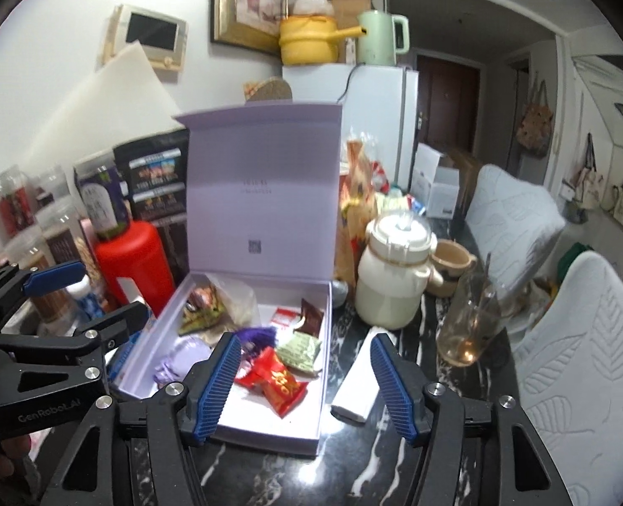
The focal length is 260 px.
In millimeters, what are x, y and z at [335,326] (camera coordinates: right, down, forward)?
(35, 106, 364)

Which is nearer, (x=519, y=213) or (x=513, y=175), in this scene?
(x=519, y=213)

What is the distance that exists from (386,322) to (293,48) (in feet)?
3.110

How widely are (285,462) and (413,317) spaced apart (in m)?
0.261

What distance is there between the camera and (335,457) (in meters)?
0.205

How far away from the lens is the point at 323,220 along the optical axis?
34.3 cm

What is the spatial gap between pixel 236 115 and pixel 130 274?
24.8 centimetres

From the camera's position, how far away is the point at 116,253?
0.258 m

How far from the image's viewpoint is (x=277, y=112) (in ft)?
0.971

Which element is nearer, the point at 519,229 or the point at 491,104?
the point at 519,229

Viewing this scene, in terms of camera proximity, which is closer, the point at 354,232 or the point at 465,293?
the point at 465,293

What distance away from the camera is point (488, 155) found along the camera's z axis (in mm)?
2574

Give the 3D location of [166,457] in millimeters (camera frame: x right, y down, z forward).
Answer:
(-39, 54, 45)

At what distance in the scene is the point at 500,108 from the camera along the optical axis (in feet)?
6.882

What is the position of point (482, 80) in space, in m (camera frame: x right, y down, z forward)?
(2.277, -2.337, 2.295)

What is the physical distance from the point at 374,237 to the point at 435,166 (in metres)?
0.479

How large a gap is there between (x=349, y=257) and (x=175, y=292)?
0.268 m

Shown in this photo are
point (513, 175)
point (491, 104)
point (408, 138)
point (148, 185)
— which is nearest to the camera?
point (148, 185)

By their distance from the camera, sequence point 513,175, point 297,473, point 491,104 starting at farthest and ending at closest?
point 491,104
point 513,175
point 297,473

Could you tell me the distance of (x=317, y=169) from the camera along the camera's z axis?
1.082 feet

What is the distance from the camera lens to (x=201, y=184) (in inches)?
13.60

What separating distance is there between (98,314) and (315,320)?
0.967 feet

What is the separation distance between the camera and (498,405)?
6.2 cm
